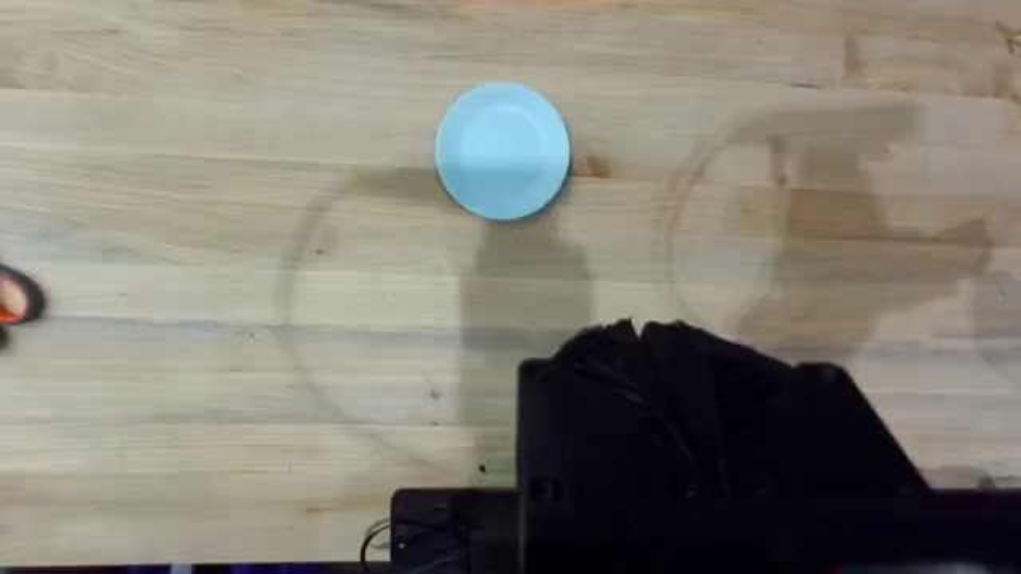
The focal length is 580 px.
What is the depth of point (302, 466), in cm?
52.1
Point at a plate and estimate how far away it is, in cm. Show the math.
Location: (501, 134)
Opposite edges: (502, 83), (502, 219)
Size in the image = 219 - 83 = 136 px
True size: about 11.3 cm
Depth = focal length * true size / size in the image = 580 * 11.3 / 136 = 48.2 cm
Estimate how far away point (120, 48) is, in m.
0.47
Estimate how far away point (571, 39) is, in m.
0.50
